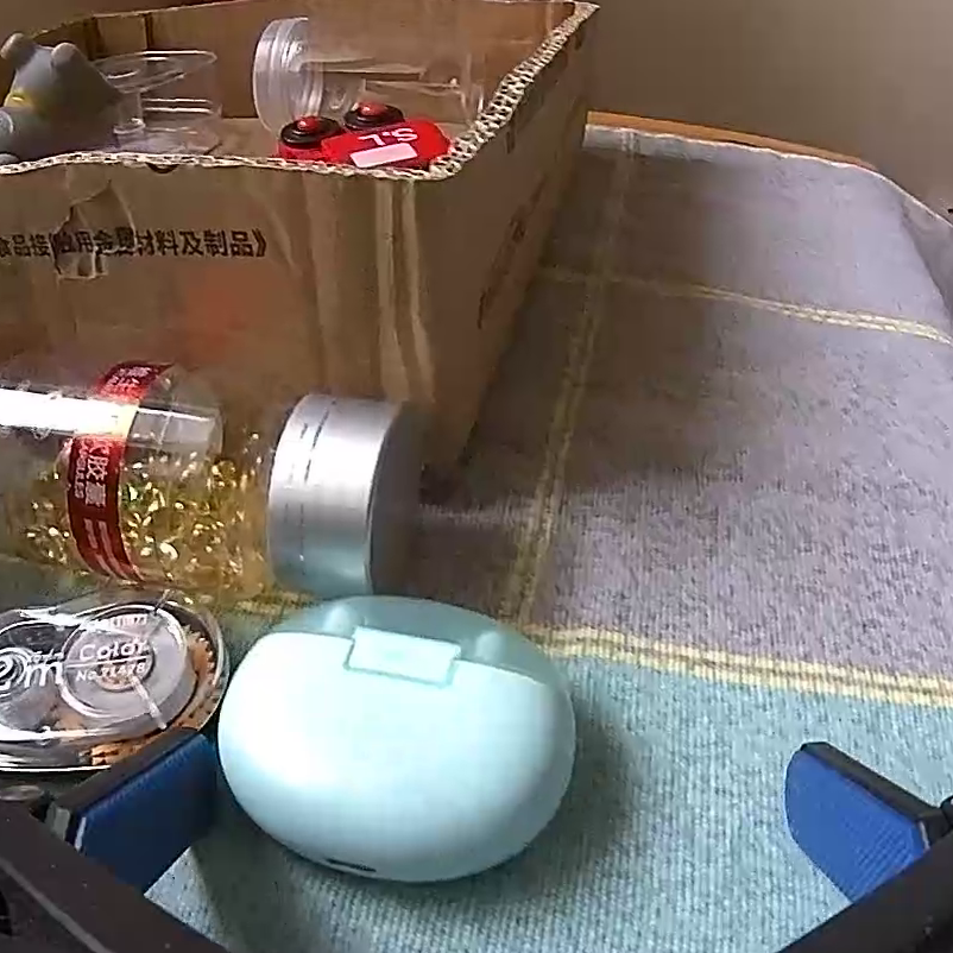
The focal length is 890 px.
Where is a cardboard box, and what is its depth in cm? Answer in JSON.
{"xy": [285, 273], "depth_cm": 16.4}
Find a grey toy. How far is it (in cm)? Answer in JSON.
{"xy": [61, 107], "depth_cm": 25.4}
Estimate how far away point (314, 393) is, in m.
0.165
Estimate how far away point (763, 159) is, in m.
0.380
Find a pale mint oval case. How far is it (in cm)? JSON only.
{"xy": [398, 740], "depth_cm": 13.3}
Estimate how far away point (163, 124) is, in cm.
31.8
